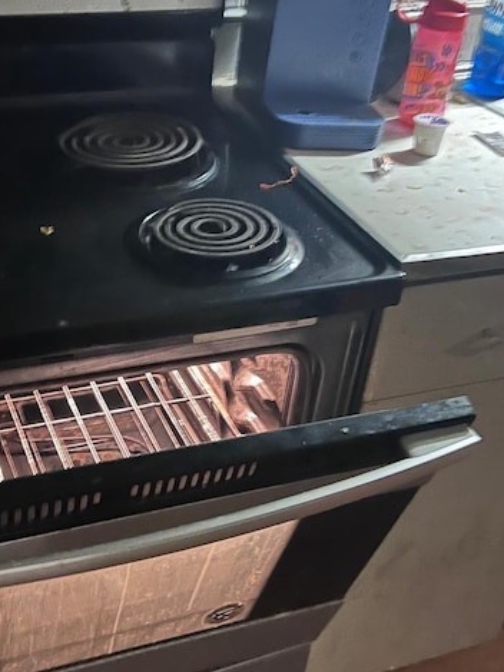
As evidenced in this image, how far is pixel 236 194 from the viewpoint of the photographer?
3.93 feet

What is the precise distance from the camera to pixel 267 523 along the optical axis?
0.91 m

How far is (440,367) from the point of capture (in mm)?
1212

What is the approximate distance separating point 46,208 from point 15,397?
22 cm

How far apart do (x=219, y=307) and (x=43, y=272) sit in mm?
184

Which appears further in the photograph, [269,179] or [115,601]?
[269,179]

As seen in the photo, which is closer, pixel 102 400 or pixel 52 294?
pixel 52 294

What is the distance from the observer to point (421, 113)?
1462mm

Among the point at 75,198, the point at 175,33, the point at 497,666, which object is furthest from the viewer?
the point at 497,666

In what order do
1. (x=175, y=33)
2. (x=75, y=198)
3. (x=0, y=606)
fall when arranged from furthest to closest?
(x=175, y=33), (x=75, y=198), (x=0, y=606)

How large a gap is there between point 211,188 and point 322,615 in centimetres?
56

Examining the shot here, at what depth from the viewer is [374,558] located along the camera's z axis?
138 centimetres

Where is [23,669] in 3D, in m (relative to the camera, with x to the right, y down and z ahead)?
(-0.26, 0.38, 1.07)

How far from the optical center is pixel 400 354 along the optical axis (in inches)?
45.9

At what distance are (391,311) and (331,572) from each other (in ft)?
1.02

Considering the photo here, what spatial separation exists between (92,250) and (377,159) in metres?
0.47

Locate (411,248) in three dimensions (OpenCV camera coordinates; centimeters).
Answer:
(18, -10, 112)

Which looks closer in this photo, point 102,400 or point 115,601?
point 115,601

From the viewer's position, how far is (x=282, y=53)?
4.51 ft

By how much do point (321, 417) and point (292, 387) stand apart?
50 millimetres

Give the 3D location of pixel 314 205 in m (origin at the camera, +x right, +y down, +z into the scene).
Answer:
(0.07, -0.16, 1.20)

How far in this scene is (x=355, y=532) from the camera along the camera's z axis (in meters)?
1.05

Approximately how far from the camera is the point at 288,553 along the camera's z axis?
1043 millimetres
